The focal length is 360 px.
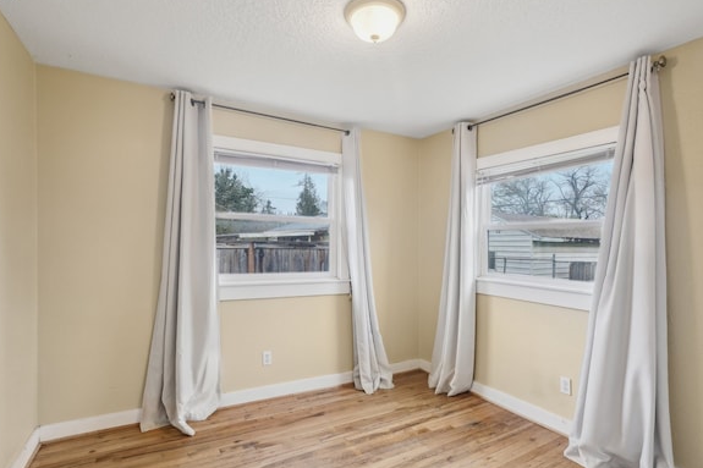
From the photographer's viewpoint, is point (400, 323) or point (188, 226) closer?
point (188, 226)

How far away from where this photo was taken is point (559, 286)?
8.73ft

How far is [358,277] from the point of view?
3.35 meters

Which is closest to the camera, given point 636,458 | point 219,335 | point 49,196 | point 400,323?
point 636,458

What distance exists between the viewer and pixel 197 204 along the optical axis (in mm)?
2759

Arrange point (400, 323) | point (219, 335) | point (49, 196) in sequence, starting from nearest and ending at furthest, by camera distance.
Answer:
point (49, 196) → point (219, 335) → point (400, 323)

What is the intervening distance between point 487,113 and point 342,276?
1.94 meters

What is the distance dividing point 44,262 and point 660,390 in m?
3.78

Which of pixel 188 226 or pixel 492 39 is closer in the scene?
pixel 492 39

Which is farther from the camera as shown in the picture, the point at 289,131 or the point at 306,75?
the point at 289,131

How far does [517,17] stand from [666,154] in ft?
3.93

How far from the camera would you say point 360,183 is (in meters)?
3.41

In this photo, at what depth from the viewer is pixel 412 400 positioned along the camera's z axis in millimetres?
3084

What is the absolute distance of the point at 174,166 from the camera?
2.67 metres

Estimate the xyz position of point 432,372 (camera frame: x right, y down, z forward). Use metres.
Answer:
(0.77, 1.32, 3.43)

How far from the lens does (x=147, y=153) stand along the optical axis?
2687 mm

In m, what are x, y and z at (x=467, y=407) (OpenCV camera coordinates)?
(0.96, 1.43, 2.95)

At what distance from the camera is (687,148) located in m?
2.03

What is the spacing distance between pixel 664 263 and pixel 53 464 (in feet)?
12.2

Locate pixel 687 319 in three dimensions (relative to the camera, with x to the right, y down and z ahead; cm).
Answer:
(186, 48, 199)

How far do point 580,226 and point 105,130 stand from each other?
3.42 meters

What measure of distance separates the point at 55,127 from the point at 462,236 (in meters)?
3.13

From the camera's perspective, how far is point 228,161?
3.04m
